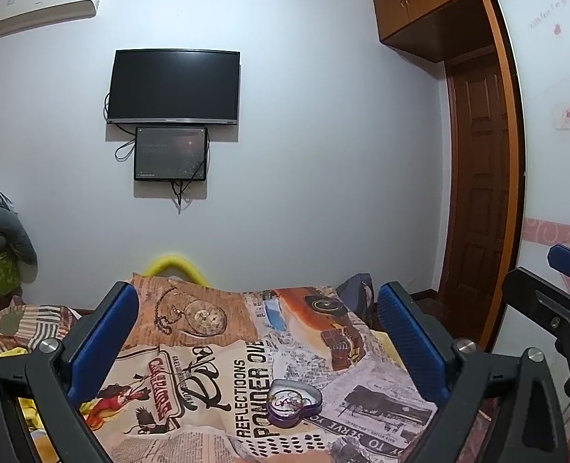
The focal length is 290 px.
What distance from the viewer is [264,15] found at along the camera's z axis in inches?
57.27

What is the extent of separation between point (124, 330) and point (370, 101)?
6.707ft

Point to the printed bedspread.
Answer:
[192, 370]

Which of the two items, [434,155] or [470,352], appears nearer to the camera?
[470,352]

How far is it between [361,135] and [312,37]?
0.742 metres

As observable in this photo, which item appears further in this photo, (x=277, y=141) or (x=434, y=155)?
(x=434, y=155)

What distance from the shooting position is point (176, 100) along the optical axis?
133.9 cm

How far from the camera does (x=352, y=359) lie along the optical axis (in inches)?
25.44

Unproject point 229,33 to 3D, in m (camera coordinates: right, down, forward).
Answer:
(-0.313, -1.184, 1.414)

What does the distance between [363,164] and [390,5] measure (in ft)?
4.061

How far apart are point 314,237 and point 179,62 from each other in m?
1.320

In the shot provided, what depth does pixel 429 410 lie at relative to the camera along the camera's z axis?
1.309ft

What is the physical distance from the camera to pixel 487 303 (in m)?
1.687

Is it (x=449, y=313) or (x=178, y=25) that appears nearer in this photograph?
(x=178, y=25)

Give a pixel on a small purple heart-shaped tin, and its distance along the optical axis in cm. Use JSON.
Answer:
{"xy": [294, 403], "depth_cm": 44.3}

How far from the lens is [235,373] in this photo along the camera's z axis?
535mm

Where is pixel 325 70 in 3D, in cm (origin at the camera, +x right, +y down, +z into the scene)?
(28.1, -102.9, 165.0)

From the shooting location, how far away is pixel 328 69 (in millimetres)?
1656

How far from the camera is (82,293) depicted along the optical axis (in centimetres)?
139.6
